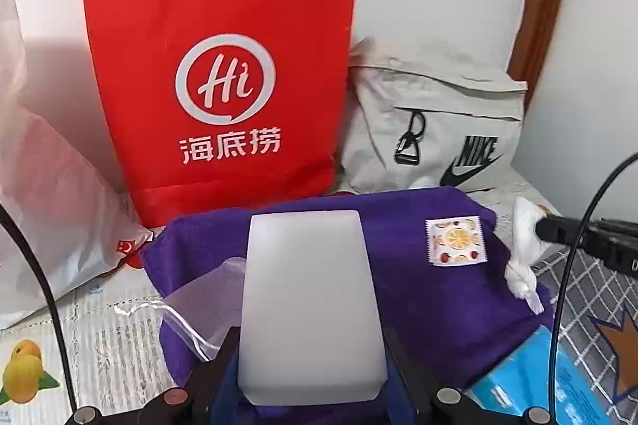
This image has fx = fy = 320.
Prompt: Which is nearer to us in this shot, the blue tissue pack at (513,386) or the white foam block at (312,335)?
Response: Comparing the blue tissue pack at (513,386) and the white foam block at (312,335), the smaller distance from the camera belongs to the white foam block.

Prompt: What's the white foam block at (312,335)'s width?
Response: The true width of the white foam block at (312,335) is 1.9 in.

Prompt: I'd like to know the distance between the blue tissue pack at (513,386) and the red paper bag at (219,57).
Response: A straight line from the blue tissue pack at (513,386) to the red paper bag at (219,57) would be 13.4 in long.

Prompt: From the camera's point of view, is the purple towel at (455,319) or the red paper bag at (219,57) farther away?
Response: Between the red paper bag at (219,57) and the purple towel at (455,319), the more distant from the lens is the purple towel.

